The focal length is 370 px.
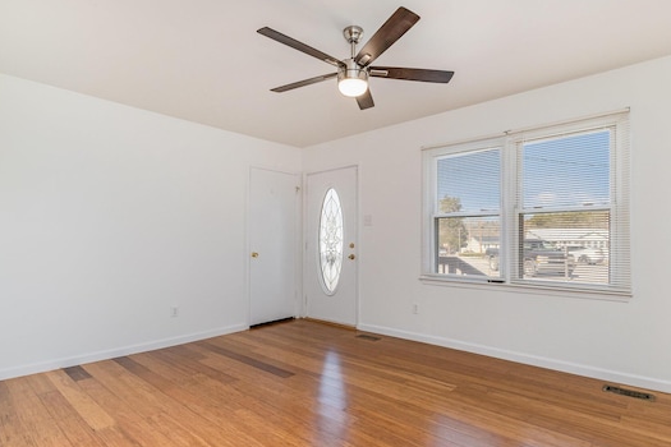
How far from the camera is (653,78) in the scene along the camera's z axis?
2902 mm

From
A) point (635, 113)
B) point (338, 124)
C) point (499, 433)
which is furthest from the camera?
point (338, 124)

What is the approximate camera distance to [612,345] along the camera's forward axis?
2.98m

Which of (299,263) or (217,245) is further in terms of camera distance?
(299,263)

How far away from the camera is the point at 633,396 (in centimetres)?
269

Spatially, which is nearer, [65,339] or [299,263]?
[65,339]

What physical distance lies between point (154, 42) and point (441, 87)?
2316mm

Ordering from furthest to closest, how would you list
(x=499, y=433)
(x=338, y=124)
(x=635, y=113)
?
1. (x=338, y=124)
2. (x=635, y=113)
3. (x=499, y=433)

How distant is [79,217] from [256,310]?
227 centimetres

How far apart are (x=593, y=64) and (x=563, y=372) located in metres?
2.59

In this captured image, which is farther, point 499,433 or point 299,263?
point 299,263

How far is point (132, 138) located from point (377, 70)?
2811 millimetres

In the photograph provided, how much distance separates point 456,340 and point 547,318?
0.94 m

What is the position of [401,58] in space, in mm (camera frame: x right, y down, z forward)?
(498, -1224, 2811)

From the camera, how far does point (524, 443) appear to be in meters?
2.08

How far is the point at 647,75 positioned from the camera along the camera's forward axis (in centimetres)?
293

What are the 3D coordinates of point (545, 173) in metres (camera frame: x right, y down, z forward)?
(1.96, -0.46, 3.45)

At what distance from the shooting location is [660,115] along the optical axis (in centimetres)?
287

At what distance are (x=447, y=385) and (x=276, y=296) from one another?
286 centimetres

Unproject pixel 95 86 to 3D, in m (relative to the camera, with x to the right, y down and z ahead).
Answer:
(-2.13, -1.21, 3.41)

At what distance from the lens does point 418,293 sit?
13.9 ft

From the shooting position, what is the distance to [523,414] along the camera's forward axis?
96.1 inches

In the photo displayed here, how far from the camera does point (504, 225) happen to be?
367cm
